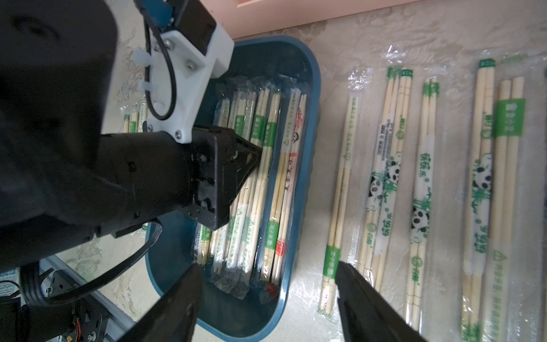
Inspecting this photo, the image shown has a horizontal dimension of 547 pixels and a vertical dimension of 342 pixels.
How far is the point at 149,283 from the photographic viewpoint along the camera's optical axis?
0.29 m

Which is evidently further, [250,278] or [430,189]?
[250,278]

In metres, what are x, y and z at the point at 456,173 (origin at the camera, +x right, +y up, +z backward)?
(0.153, -0.003, -0.158)

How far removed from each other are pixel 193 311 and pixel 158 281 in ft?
0.48

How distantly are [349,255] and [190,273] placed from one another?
5.87 inches

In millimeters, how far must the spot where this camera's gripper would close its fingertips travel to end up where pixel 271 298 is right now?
119

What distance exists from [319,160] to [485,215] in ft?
0.43

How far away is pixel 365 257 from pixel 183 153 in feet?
0.57

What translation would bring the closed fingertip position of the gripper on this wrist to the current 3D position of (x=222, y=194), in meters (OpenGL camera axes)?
(-0.034, 0.034, -0.044)

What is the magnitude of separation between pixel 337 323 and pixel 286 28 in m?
0.31

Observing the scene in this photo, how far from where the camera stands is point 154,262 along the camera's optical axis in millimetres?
211

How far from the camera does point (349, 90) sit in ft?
0.66

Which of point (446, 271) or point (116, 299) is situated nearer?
point (446, 271)

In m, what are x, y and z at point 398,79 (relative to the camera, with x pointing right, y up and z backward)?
(0.122, 0.080, -0.182)

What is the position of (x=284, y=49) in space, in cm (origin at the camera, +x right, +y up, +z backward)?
(1.4, 10.1, -17.4)

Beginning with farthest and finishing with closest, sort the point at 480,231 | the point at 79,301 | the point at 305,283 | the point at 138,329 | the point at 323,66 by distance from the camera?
the point at 79,301, the point at 323,66, the point at 305,283, the point at 480,231, the point at 138,329

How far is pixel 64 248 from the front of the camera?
100 mm

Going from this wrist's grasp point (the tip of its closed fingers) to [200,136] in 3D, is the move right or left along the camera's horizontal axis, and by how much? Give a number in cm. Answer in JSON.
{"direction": "left", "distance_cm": 4.8}

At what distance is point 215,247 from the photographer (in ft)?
0.76

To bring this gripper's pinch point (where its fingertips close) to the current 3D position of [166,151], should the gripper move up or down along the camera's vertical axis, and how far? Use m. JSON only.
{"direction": "up", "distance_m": 0.062}

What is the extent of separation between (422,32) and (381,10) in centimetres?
4.6

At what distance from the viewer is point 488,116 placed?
150mm

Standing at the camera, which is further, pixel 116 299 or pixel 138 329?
pixel 116 299

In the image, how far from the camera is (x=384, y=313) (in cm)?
6.5

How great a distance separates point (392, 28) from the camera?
193mm

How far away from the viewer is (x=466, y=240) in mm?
148

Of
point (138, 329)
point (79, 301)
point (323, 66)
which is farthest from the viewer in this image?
point (79, 301)
